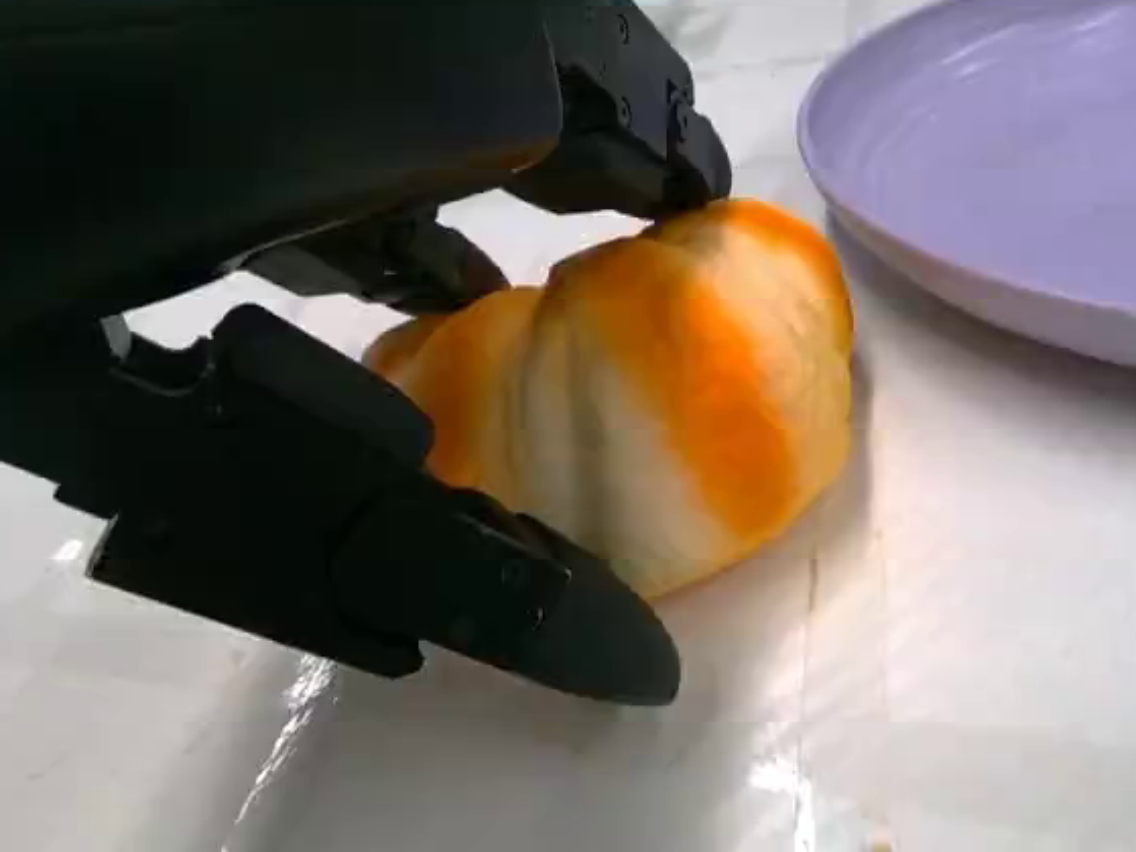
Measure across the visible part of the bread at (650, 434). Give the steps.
True span ~ 5.7 cm
Opposite edges: (579, 256), (707, 574)
Apparent span = sqrt((707 - 579)**2 + (574 - 256)**2) = 343 px
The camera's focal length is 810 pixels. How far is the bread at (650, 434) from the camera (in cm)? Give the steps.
Depth = focal length * true span / apparent span = 810 * 5.7 / 343 = 13.5 cm
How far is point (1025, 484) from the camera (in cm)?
14.1
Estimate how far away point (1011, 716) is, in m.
0.113
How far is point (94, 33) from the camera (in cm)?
5.5
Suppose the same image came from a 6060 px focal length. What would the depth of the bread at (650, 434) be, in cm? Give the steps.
Depth = focal length * true span / apparent span = 6060 * 5.7 / 343 = 100.7 cm
